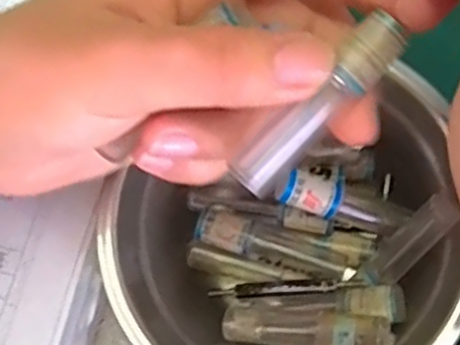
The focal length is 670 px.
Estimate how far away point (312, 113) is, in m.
0.168
